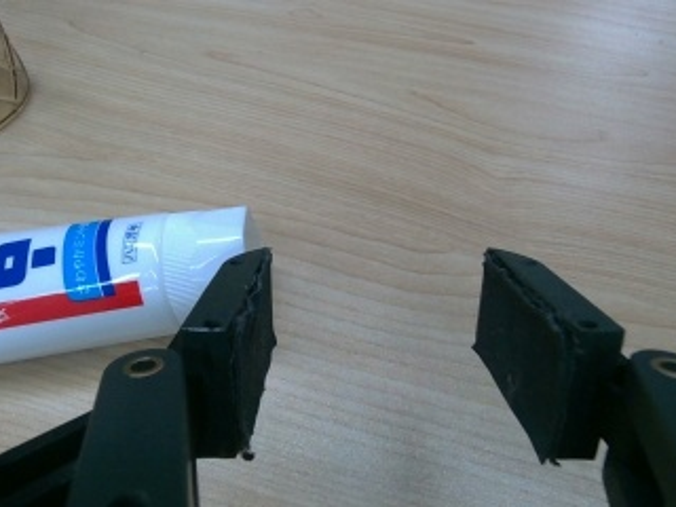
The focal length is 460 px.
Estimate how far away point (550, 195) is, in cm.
20.4
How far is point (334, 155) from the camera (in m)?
0.213
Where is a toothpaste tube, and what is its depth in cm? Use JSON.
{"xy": [13, 296], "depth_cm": 13.5}
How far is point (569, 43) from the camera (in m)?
0.270
